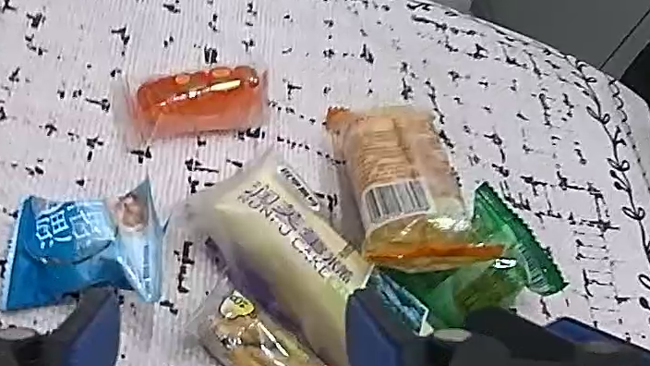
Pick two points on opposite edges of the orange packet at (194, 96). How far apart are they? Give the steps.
Actual size: about 2.6 cm
Endpoints: (192, 70), (198, 135)
Apparent size = sqrt((198 - 192)^2 + (135 - 70)^2) = 65 px
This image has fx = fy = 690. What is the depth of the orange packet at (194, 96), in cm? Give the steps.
Depth = focal length * actual size / apparent size = 690 * 2.6 / 65 = 27.6 cm
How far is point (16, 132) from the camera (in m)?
0.26
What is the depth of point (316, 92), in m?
0.33
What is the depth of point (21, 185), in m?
0.24
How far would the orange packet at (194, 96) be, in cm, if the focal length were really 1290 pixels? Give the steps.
Depth = focal length * actual size / apparent size = 1290 * 2.6 / 65 = 51.6 cm
